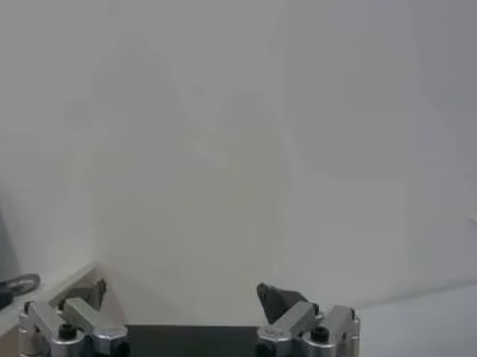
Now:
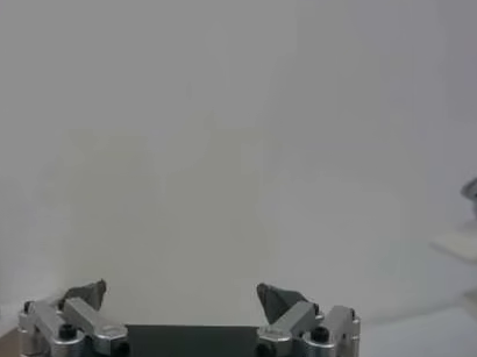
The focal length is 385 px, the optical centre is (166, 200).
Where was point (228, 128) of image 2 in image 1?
[261, 104]
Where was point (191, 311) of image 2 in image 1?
[221, 283]
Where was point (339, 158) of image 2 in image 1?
[373, 135]
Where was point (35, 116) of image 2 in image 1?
[68, 93]
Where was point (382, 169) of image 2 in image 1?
[417, 146]
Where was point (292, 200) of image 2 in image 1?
[324, 176]
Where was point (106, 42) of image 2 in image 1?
[139, 17]
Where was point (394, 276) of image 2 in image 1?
[425, 252]
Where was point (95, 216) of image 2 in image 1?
[128, 191]
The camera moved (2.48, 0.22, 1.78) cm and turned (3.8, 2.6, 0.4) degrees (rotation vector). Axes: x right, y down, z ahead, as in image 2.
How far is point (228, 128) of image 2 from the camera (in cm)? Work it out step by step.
In image 1: (261, 104)
Lens distortion: small
With the camera's turn undone = (261, 104) rotated by (-3.8, -2.6, -0.4) degrees = (241, 131)
Shift in x = 241 - 228 = 13 px
Pixels from centre = 241 - 166 = 75 px
Depth = (focal length * move right - pixels from centre * move ahead) / shift = (385 * 2.48 - 75 * 1.78) / 13 = (954.8 - 133.5) / 13 = 821.3 / 13 = 63.2 cm
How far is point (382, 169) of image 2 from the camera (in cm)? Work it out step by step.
In image 1: (417, 146)
Lens distortion: small
With the camera's turn undone = (417, 146) rotated by (-3.8, -2.6, -0.4) degrees = (391, 171)
Shift in x = 391 - 382 = 9 px, too small to triangulate
Depth: about 59.1 cm
